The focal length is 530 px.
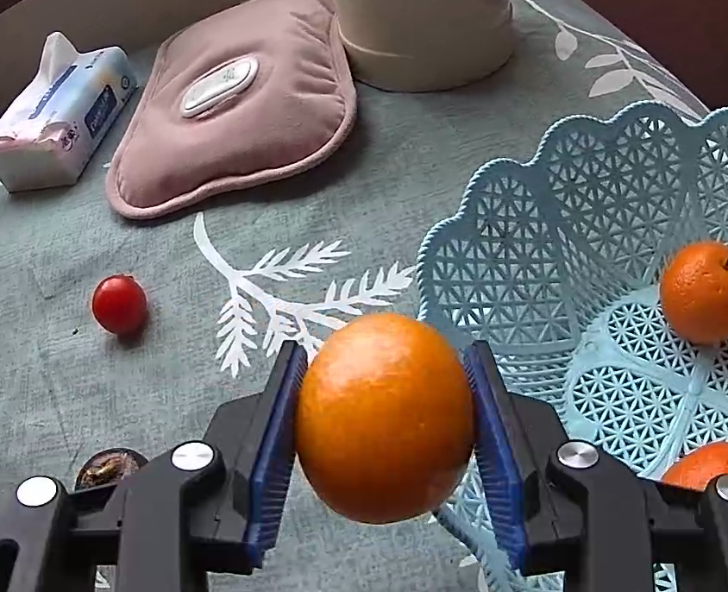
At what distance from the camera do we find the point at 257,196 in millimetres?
288

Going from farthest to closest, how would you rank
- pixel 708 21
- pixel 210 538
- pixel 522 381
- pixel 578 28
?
pixel 708 21 → pixel 578 28 → pixel 522 381 → pixel 210 538

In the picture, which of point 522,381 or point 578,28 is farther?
point 578,28

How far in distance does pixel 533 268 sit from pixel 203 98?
0.756 feet

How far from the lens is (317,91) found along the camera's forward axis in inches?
11.59

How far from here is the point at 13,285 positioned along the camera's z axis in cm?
29.7

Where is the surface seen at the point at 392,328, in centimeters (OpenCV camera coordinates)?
(0.6, 0.7, 10.7)

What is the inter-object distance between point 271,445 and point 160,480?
0.067ft

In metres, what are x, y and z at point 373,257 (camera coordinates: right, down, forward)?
(0.005, -0.018, 0.250)

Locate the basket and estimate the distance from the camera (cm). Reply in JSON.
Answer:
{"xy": [517, 210], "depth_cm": 20.0}

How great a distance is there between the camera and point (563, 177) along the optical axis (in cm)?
20.4

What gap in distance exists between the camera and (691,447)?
164 mm

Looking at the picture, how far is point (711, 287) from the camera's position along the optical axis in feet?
0.537

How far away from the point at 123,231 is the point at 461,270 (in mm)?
215

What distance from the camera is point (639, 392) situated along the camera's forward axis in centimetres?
18.2

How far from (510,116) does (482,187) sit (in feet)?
0.400

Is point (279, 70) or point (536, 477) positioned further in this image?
point (279, 70)

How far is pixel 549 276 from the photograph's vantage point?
0.208m
